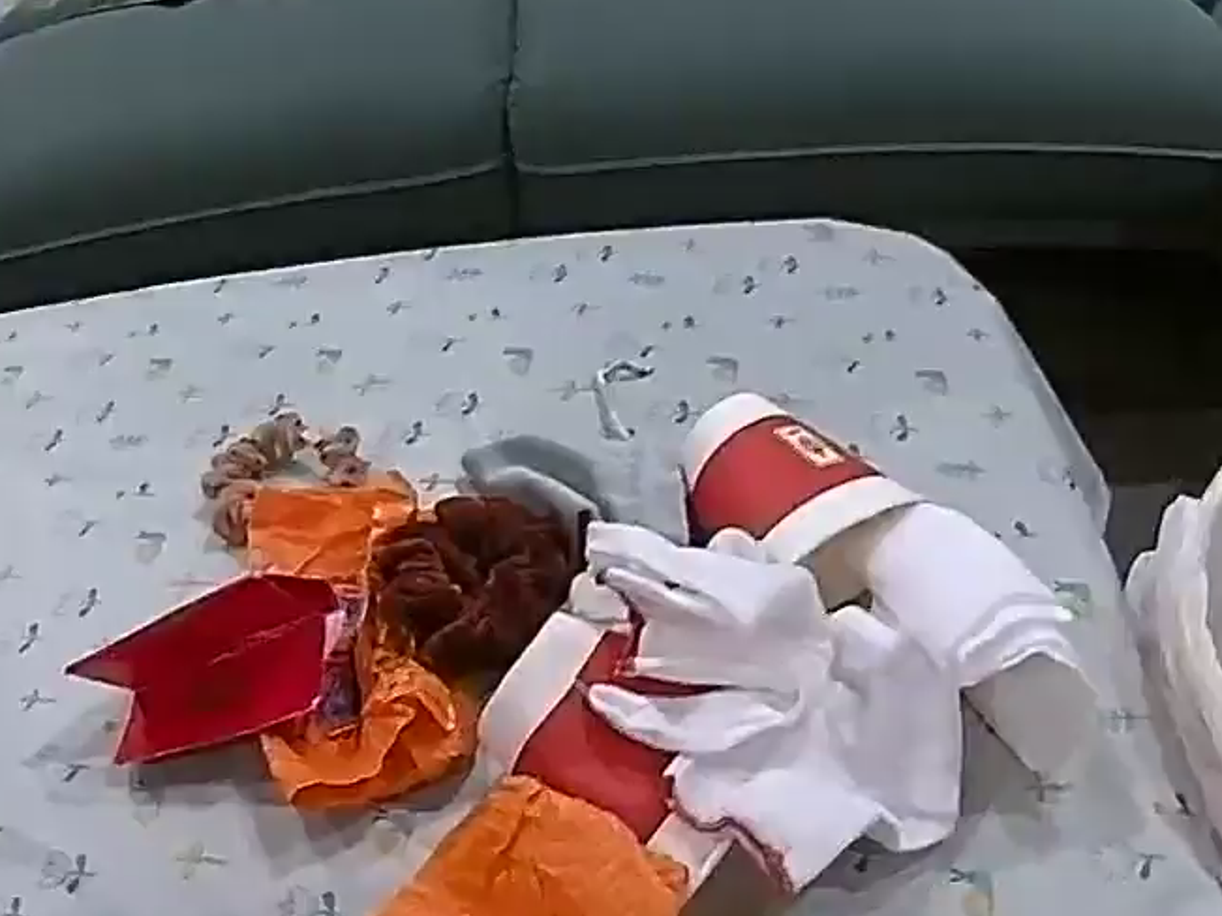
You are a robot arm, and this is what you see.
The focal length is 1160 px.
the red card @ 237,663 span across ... 0.053 meters
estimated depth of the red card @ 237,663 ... 0.423 meters
